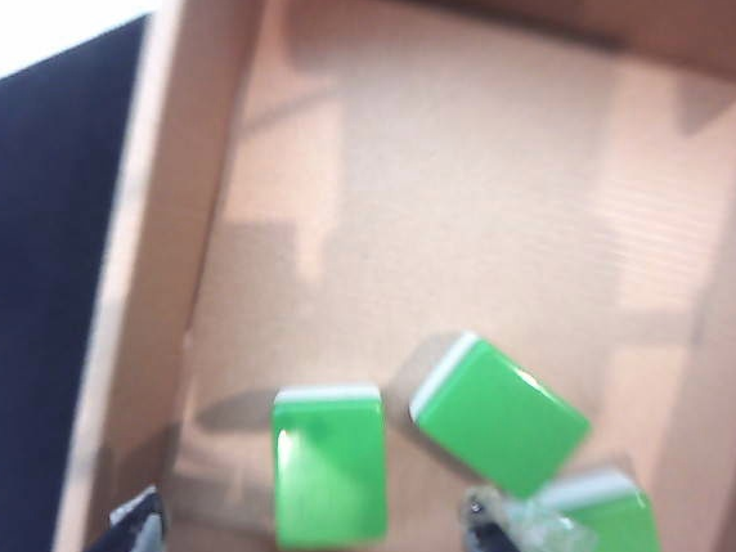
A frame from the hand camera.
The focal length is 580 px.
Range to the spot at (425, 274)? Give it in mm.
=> around 186 millimetres
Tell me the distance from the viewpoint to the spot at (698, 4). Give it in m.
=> around 0.151 metres
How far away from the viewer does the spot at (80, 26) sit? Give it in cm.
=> around 17.8 centimetres
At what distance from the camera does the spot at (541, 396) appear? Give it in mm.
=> around 170 millimetres
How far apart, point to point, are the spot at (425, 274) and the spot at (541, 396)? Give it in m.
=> around 0.051 metres
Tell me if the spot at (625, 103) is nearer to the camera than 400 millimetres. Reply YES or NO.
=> YES
